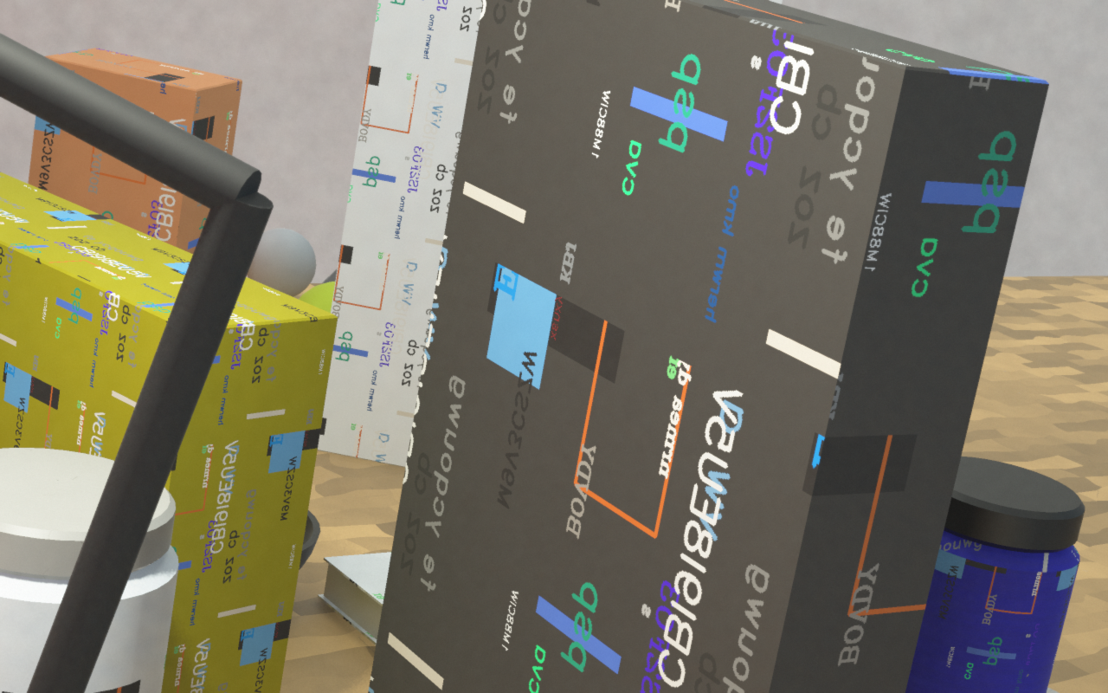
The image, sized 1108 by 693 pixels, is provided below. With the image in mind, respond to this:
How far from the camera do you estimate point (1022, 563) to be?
71.6 centimetres

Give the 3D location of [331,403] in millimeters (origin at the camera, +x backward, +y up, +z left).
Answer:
(-1097, -29, 116)

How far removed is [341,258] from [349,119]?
2800 mm

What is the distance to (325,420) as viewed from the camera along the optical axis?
43.29 inches

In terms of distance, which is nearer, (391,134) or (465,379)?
(465,379)

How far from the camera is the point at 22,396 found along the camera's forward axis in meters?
0.749

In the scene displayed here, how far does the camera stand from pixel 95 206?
1.154m

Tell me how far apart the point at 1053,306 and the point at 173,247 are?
1.182m

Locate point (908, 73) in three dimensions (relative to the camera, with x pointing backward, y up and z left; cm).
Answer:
(-54.4, 7.0, -9.1)

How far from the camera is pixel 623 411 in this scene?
64.3cm

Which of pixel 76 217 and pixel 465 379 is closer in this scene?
pixel 465 379

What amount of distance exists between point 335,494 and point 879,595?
48.9 cm

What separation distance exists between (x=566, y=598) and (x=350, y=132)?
3234 mm

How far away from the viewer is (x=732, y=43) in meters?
0.600

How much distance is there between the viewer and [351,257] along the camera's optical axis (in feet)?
3.535

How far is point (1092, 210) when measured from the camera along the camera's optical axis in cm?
373.2

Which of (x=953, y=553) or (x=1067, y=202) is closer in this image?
(x=953, y=553)

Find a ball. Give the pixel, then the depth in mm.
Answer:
(283, 262), 1361 mm
